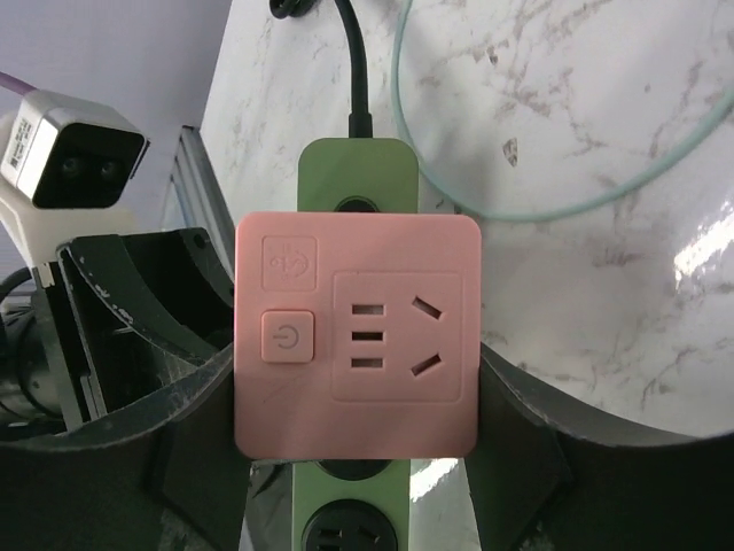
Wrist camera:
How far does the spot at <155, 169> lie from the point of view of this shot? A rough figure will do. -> 57 cm.
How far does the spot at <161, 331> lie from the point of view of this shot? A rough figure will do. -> 17 cm.
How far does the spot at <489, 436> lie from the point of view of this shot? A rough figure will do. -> 10 cm.
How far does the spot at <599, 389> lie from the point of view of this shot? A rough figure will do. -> 15 cm.
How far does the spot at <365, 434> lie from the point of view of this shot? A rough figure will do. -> 11 cm.
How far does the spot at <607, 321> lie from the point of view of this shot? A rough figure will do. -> 14 cm.
